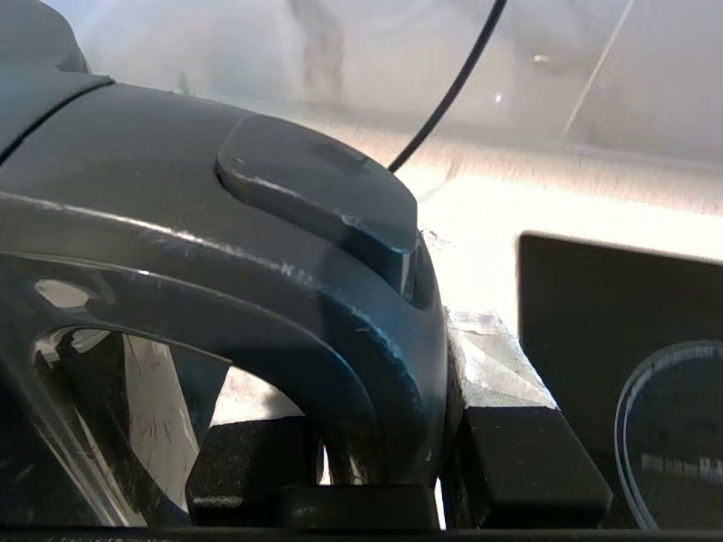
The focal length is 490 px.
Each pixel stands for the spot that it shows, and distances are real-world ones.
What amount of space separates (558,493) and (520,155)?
0.42 metres

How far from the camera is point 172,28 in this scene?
0.38m

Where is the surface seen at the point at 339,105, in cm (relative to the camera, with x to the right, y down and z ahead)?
(-2.0, -14.5, 42.9)

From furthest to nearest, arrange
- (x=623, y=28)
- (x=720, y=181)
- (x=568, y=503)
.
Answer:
1. (x=720, y=181)
2. (x=623, y=28)
3. (x=568, y=503)

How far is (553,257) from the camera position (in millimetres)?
417

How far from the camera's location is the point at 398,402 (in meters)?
0.07

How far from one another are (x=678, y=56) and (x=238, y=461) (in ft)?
1.39

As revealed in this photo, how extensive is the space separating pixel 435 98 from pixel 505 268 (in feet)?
0.50

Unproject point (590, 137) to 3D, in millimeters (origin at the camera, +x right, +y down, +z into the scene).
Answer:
(194, -114, 432)

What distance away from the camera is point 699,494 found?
1.063ft

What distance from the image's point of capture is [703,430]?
34.6 centimetres

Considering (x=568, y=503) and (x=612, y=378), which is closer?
(x=568, y=503)

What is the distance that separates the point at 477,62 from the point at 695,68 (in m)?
0.15

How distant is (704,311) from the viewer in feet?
1.29

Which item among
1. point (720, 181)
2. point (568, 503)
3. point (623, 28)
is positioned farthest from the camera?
point (720, 181)

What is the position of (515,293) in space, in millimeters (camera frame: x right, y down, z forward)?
(121, 18, 398)

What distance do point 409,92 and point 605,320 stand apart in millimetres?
240

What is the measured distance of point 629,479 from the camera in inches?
12.85

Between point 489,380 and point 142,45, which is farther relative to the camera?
point 142,45

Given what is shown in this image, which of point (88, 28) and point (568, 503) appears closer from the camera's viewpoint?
point (568, 503)

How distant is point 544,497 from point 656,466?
0.33m

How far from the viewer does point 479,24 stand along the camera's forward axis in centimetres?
36.0

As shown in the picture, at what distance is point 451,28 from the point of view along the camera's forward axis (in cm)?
36.4
